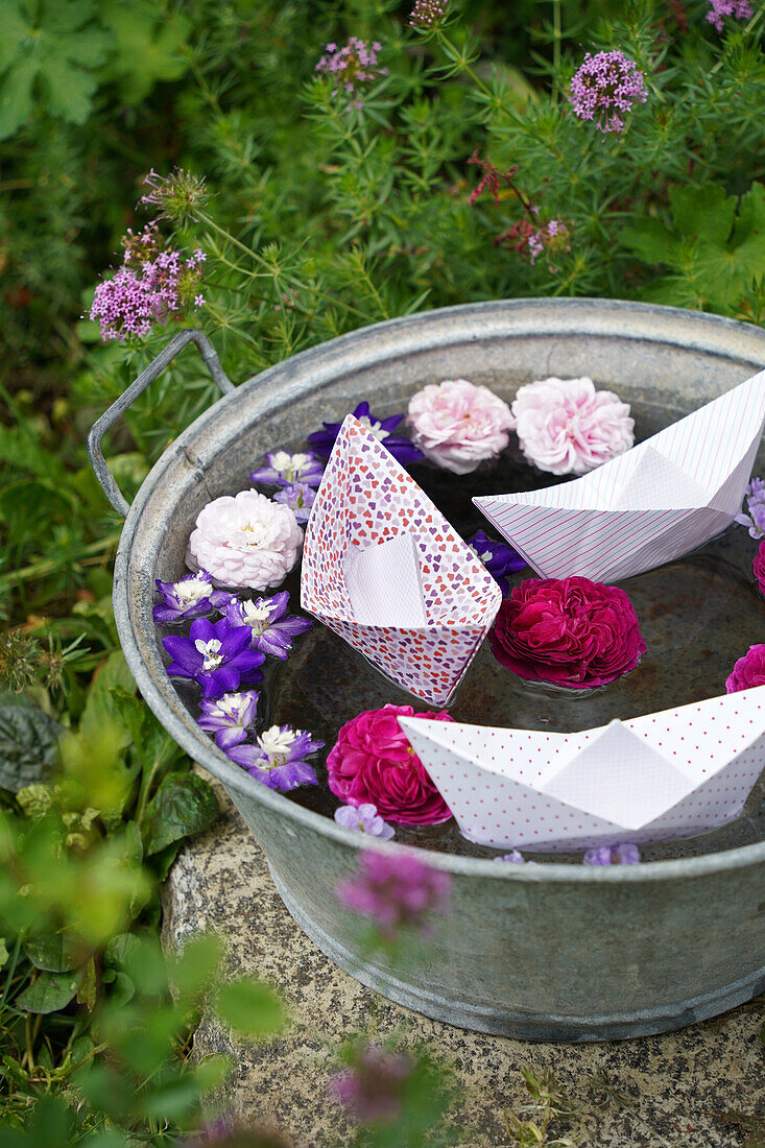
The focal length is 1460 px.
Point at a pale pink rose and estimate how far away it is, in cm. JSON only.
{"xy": [571, 425], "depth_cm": 75.5}
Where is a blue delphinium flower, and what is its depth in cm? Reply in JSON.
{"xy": [376, 429], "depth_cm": 76.8}
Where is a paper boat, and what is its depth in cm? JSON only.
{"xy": [392, 571], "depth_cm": 68.8}
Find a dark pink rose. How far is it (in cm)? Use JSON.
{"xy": [568, 631], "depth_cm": 65.6}
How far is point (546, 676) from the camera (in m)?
0.676
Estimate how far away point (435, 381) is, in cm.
80.3
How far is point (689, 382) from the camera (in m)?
0.781
